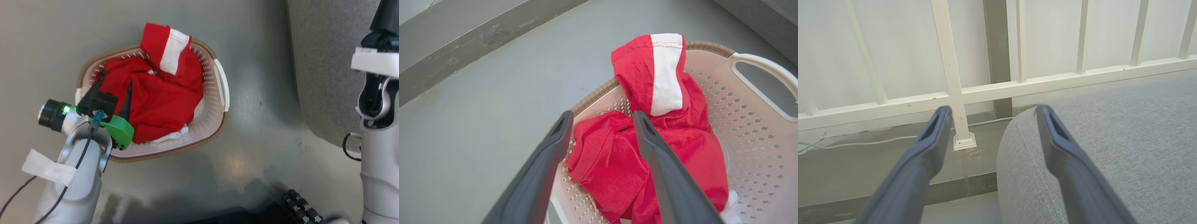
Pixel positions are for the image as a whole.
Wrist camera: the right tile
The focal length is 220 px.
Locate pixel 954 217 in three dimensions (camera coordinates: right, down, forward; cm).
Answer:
(-11.2, 27.2, 56.9)

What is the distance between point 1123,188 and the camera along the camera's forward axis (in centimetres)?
20.4

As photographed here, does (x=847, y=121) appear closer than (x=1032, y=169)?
No

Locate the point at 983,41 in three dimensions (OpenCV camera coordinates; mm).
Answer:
(-53, -279, 823)

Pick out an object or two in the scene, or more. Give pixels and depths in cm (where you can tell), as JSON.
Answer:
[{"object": "thin cable", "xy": [859, 144]}, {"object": "white railing", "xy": [942, 25], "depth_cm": 51.7}]

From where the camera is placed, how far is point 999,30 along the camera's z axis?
2.421ft

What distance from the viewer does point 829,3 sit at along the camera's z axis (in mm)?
638

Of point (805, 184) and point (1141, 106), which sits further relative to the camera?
point (805, 184)

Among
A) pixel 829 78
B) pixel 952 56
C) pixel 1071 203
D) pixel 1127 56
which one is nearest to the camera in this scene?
pixel 1071 203

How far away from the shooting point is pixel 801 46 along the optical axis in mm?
679

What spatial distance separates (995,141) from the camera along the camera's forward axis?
0.710m

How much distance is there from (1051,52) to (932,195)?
2.246 feet

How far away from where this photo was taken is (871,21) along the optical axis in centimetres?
69.3

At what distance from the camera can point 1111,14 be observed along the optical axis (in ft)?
2.771

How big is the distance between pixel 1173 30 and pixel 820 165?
57.58 inches

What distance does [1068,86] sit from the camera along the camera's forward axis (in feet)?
2.188

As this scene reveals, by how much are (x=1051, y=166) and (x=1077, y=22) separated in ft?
2.883

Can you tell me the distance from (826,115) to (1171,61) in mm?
1074
